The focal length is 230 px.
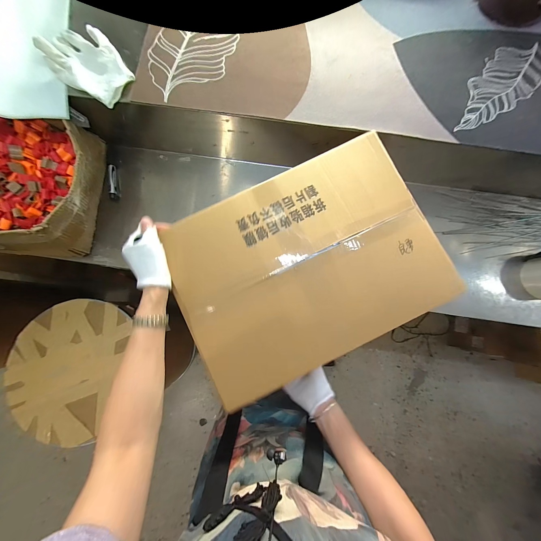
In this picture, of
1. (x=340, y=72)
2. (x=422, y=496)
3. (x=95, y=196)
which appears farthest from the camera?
(x=422, y=496)

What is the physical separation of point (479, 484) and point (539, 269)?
1.29m

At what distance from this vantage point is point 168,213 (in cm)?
65.8

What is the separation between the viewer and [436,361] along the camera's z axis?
4.029 feet

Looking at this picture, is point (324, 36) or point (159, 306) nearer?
point (159, 306)

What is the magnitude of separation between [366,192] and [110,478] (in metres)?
0.51

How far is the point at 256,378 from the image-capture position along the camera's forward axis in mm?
362

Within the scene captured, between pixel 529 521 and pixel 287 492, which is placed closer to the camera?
pixel 287 492

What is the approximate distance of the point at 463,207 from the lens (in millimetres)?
553

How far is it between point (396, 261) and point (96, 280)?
141.7cm

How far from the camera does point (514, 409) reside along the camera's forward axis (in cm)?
118.6

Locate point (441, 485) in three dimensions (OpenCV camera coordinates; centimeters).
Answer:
(82.9, 104.6, 112.1)

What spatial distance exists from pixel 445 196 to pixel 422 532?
24.85 inches

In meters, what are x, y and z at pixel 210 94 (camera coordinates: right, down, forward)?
(-0.113, -0.331, 0.433)

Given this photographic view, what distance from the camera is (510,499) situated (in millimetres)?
1134

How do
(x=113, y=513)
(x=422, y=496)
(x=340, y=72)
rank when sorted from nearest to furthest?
(x=113, y=513), (x=340, y=72), (x=422, y=496)

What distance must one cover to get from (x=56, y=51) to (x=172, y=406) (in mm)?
1339

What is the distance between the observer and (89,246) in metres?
0.54

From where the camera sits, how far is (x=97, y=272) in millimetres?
1227

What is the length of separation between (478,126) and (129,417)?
72.4 cm

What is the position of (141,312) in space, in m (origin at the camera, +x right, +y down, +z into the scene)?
(-0.189, 0.061, 0.338)

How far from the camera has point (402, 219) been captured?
38.6cm

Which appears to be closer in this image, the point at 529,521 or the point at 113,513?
the point at 113,513
